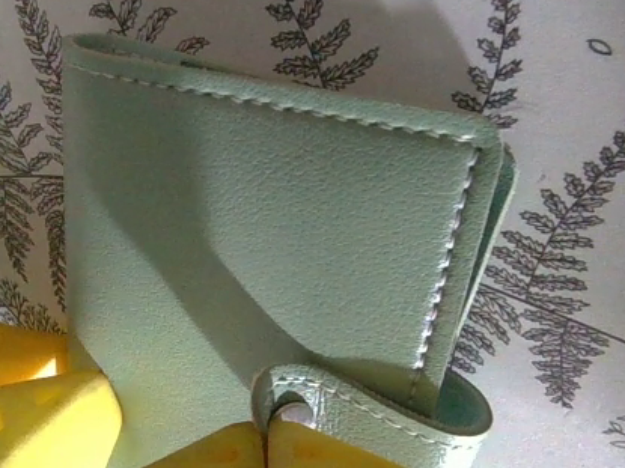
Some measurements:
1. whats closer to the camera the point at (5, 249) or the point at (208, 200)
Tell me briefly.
The point at (208, 200) is nearer.
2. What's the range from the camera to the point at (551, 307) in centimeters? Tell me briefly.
Roughly 9.7 cm.
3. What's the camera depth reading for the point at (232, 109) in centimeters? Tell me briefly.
Somewhere near 8.6 cm.
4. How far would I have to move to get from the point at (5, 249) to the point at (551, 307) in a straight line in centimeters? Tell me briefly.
12.2 cm or so.
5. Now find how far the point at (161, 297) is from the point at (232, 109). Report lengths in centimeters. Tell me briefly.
Roughly 3.8 cm in a straight line.
